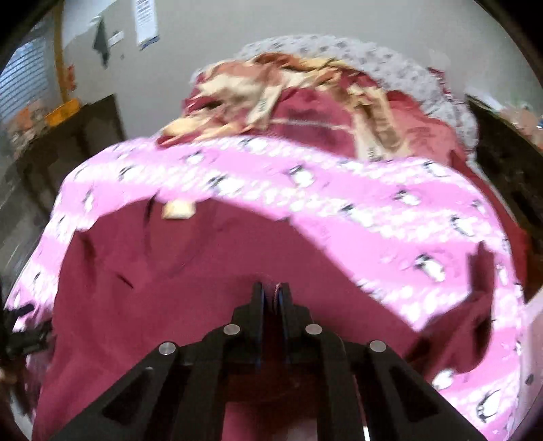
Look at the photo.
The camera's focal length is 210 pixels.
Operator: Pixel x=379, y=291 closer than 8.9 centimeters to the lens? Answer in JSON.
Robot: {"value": false}
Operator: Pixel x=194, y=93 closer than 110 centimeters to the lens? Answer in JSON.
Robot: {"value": true}
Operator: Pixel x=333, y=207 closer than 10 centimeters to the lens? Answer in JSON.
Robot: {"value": false}
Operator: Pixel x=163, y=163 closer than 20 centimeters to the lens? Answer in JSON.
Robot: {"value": false}
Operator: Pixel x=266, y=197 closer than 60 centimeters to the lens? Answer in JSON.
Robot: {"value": true}
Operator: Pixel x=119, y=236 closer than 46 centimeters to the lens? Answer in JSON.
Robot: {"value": true}
